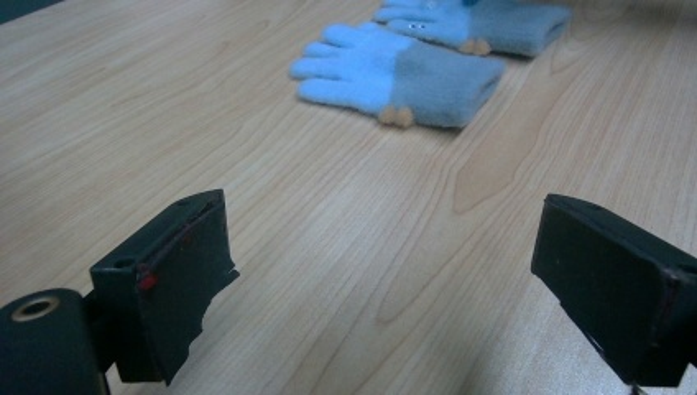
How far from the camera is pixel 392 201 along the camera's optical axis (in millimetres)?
162

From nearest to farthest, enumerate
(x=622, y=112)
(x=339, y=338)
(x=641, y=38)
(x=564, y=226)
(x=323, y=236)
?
(x=564, y=226)
(x=339, y=338)
(x=323, y=236)
(x=622, y=112)
(x=641, y=38)

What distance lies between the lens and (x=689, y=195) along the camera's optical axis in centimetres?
14.9

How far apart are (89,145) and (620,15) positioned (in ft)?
1.194

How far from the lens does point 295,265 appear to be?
0.144 m

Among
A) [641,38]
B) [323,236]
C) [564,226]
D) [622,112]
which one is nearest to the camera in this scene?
[564,226]

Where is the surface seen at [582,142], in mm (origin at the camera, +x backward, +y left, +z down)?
(-175, -116, -27)

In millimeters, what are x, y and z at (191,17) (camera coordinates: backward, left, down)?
(-322, 143, -164)

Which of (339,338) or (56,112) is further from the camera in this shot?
(56,112)

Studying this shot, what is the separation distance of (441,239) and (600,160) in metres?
0.090

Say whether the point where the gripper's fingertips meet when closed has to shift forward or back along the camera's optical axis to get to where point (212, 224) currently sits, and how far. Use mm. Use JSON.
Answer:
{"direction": "back", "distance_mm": 26}

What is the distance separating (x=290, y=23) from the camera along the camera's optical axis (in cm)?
29.3

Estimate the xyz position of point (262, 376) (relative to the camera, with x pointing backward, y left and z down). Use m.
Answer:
(-0.118, 0.029, 0.059)

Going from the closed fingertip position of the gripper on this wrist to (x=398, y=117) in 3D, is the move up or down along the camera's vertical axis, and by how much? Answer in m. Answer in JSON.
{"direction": "up", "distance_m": 0.050}

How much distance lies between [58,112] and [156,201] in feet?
0.431

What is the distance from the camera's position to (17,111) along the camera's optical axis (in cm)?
24.3

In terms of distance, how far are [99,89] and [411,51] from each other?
8.63 inches

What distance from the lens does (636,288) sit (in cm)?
6.4

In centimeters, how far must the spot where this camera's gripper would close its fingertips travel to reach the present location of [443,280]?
4.1

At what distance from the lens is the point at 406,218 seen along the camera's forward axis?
0.508ft

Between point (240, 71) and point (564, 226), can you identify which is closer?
point (564, 226)

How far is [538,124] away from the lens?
0.187 m

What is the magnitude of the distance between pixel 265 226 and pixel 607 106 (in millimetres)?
190

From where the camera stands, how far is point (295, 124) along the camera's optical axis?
20.5 centimetres

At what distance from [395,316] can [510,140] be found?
0.110 metres

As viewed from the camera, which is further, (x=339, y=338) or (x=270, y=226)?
(x=270, y=226)

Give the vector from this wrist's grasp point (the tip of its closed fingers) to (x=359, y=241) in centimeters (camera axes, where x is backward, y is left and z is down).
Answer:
(-3.6, 0.5, 1.1)
